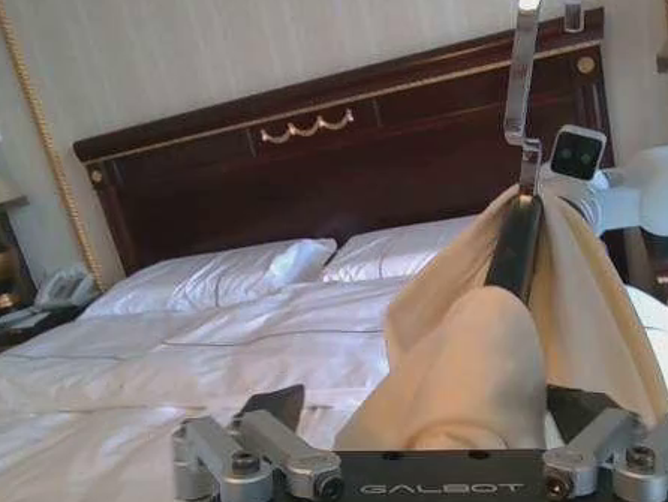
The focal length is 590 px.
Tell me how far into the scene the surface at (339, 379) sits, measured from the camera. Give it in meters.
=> 1.024
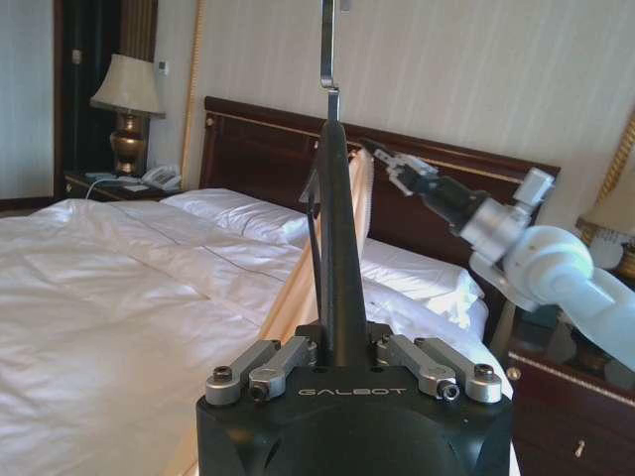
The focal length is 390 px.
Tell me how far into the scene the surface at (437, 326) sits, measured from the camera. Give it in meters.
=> 1.190
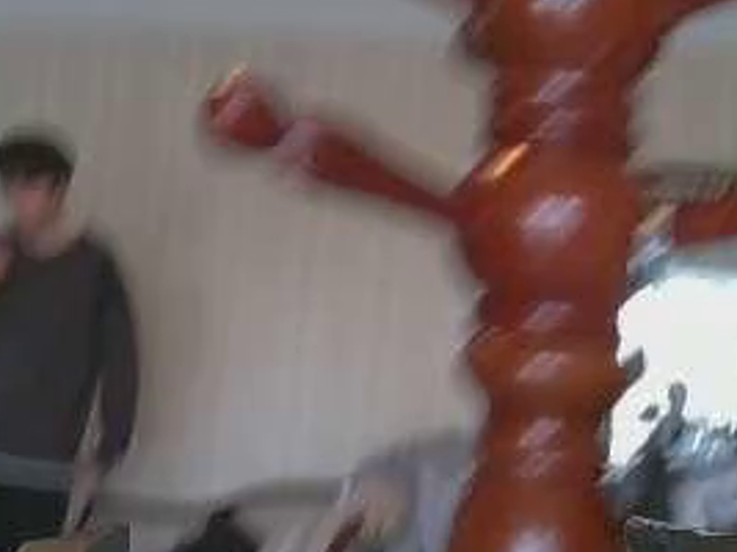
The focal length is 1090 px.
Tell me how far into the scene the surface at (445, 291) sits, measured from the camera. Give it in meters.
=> 3.539
